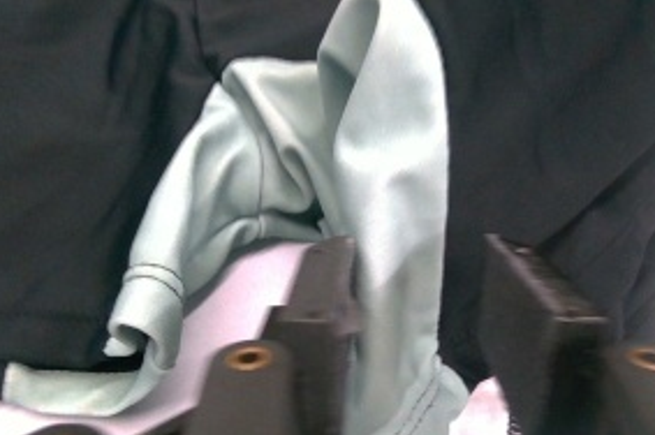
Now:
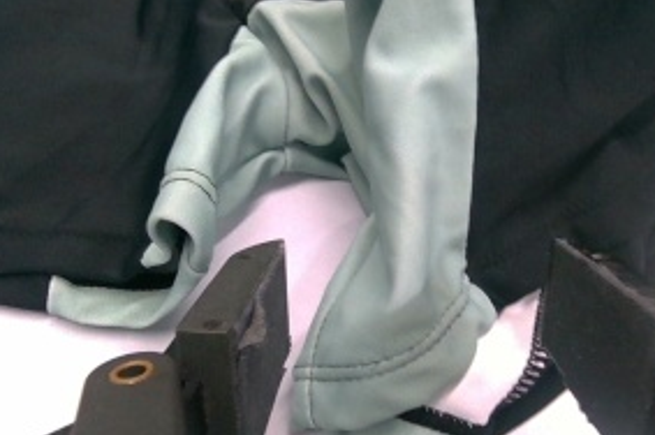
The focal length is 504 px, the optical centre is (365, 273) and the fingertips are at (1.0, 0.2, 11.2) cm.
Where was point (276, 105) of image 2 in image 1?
[249, 174]
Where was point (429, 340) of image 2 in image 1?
out of view
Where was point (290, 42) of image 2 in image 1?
[264, 111]
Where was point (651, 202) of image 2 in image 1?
[629, 265]
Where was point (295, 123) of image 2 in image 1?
[269, 192]
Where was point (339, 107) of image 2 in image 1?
[313, 176]
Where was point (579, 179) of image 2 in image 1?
[556, 253]
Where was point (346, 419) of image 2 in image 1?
out of view
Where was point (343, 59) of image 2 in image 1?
[319, 122]
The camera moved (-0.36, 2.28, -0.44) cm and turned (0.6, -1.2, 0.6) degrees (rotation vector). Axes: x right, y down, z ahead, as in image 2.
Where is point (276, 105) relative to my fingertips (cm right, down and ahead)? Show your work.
Same point in image 1: (249, 174)
Lens distortion: small
Without the rotation = (249, 174) rotated by (-0.6, 1.2, -0.6) degrees = (259, 181)
Shift in y = 181 - 105 = 76 px
Pixels from centre = 181 - 273 = -92 px
Depth = (focal length * move down - pixels from centre * move ahead) / shift = (504 * 2.28 - (-92) * (-0.44)) / 76 = (1149.12 - 40.48) / 76 = 1108.64 / 76 = 14.6 cm
Right of the camera = (x - centre x) * depth / focal length = (276 - 365) * 14.6 / 504 = -2.6 cm
Down from the camera = (y - centre y) * depth / focal length = (105 - 273) * 14.6 / 504 = -4.9 cm
Offset = (right, down, depth) - fingertips = (-2.6, -4.9, 14.6) - (1.0, 0.2, 11.2) = (-3.6, -5.1, 3.4) cm
Would closing now pinch that exact spot? no
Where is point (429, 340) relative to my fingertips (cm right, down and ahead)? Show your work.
Same point in image 1: out of view, so can't triangulate
Estimated depth ≈ 11.7 cm
Right of the camera = (x - centre x) * depth / focal length = (429 - 365) * 11.7 / 504 = 1.5 cm
Down from the camera = (y - centre y) * depth / focal length = (340 - 273) * 11.7 / 504 = 1.6 cm
Offset = (right, down, depth) - fingertips = (1.5, 1.6, 11.7) - (1.0, 0.2, 11.2) = (0.5, 1.4, 0.5) cm
Would closing now pinch that exact spot? maybe
